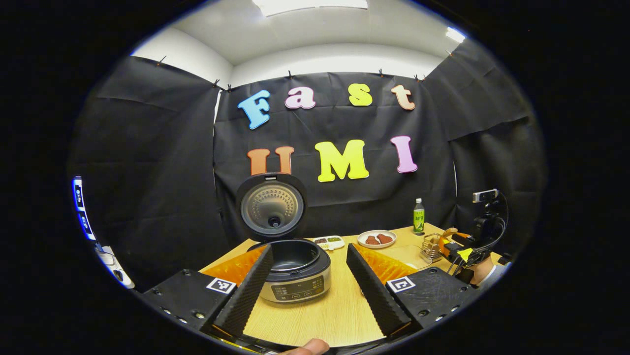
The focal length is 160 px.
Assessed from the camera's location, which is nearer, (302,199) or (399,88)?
(302,199)

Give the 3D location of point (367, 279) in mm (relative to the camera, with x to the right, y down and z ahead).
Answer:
(38, 81, 86)

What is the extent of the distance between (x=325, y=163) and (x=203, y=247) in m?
1.067

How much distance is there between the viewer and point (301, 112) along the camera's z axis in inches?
41.74

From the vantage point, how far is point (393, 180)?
91.6cm

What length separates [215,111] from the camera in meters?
1.044

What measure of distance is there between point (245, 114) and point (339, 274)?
131.0 cm

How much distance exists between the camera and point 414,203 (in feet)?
2.816

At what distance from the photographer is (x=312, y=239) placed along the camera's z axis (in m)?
0.824

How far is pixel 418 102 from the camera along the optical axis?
0.874m

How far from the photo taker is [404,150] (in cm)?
91.6

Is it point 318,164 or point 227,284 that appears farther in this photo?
point 318,164

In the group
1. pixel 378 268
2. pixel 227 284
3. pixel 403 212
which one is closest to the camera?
pixel 227 284

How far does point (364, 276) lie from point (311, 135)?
3.410 feet

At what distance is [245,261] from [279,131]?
108.6 centimetres

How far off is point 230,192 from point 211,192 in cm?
14.2

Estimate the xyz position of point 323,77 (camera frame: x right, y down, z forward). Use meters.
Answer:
(0.084, -0.965, 1.054)

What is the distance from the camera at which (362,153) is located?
3.208 feet

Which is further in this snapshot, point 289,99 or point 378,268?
point 289,99

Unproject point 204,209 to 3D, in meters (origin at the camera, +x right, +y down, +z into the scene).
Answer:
(-0.744, 0.230, 0.877)

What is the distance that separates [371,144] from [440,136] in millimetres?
553

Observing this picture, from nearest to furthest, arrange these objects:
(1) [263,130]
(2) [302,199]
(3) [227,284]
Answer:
(3) [227,284]
(2) [302,199]
(1) [263,130]

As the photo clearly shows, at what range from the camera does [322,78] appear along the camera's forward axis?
1055 mm
